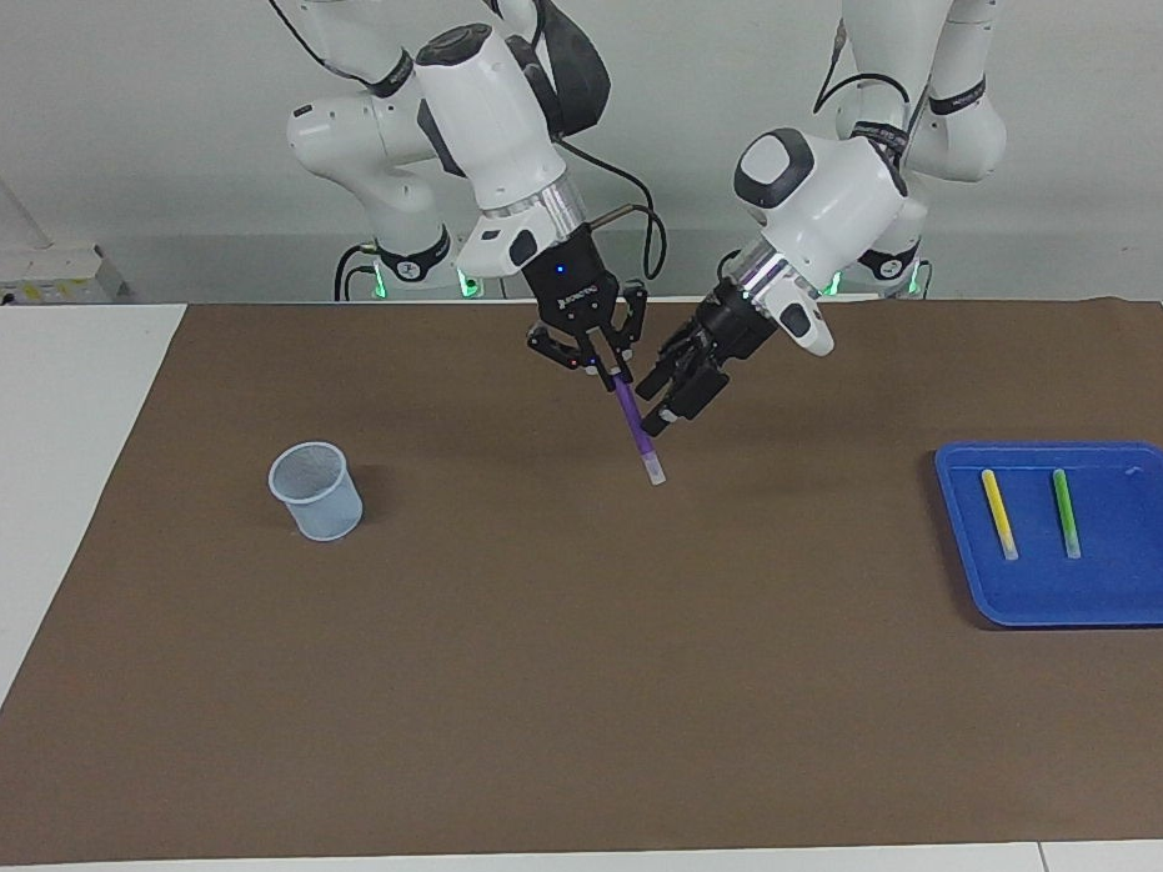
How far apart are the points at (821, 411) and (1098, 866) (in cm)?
62.6
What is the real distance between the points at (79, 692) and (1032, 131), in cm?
200.5
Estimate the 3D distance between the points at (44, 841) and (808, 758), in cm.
79.5
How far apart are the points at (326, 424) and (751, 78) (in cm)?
111.9
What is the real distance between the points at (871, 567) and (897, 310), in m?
0.473
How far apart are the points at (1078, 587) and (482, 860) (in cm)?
76.9
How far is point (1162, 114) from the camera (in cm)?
169.9
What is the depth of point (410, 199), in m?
1.202
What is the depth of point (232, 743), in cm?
84.0
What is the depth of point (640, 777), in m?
0.826
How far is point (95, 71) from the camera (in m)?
1.530
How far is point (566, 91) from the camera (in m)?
0.704
